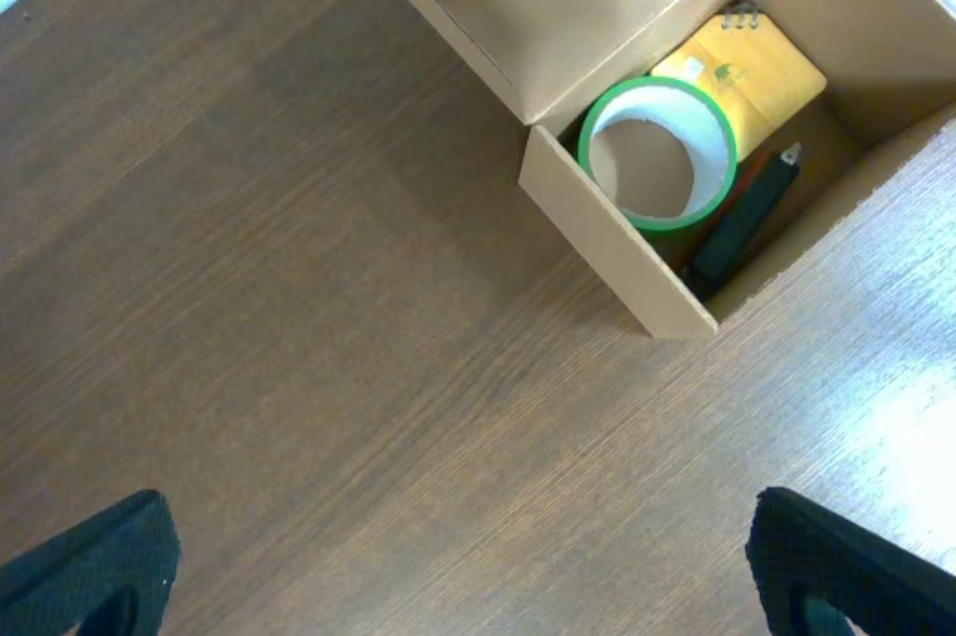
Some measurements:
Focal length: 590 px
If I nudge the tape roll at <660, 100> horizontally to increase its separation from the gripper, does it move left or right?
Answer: right
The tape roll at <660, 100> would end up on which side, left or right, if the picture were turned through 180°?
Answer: left
